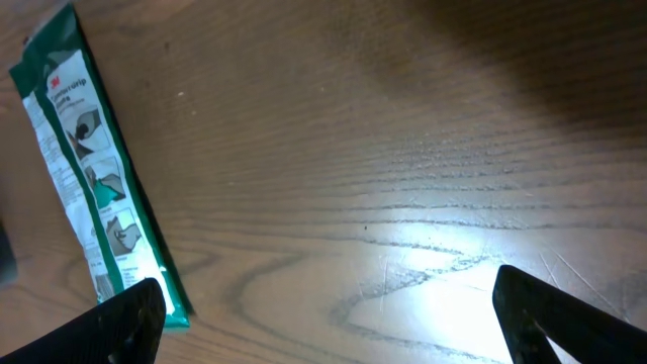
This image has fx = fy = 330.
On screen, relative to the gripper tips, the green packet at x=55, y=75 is higher.
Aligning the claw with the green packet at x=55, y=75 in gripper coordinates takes 24.4 centimeters to the left and 3.5 centimeters up.
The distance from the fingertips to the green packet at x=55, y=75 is 34.2 centimeters.
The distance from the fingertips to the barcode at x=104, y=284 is 33.4 centimeters.
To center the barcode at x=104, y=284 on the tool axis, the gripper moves 22.3 centimeters to the left and 16.5 centimeters down.
